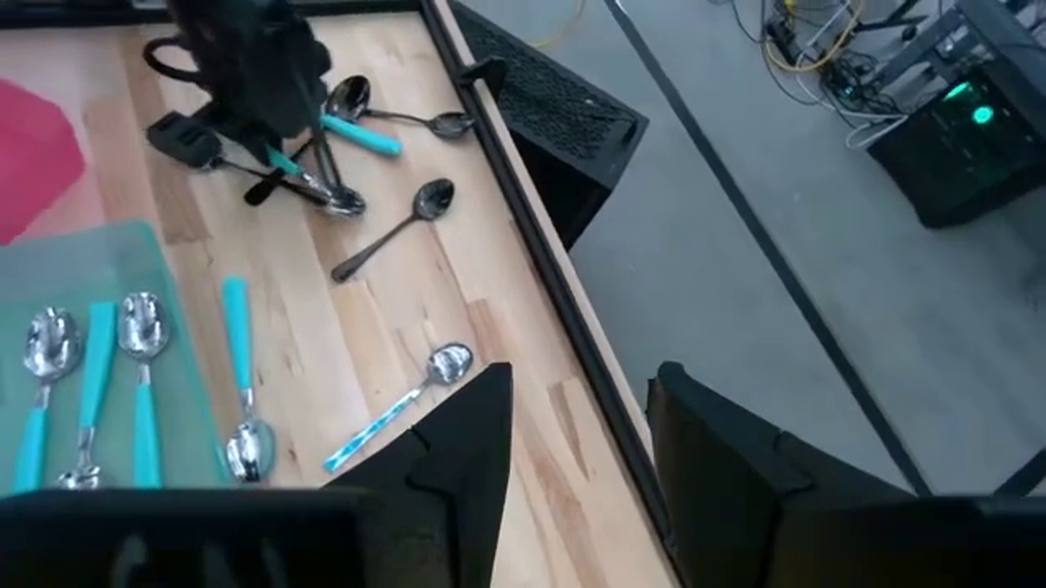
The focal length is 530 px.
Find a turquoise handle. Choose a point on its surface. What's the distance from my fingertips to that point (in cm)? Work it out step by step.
Where the fingertips would meet: pixel (582, 386), depth: about 10.9 cm
Turquoise handle: pixel (234, 288), depth: about 50.1 cm
Ahead = object depth - fingertip depth = 50.1 - 10.9 = 39.2 cm
Right of the fingertips: about -29.3 cm
Down from the fingertips: about -2.6 cm
Total distance = sqrt(ahead^2 + right^2 + down^2) = sqrt(39.2^2 + (-29.3)^2 + (-2.6)^2) = 49.0 cm
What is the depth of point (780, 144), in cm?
218.0
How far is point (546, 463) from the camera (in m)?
0.530
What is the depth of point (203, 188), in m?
0.541
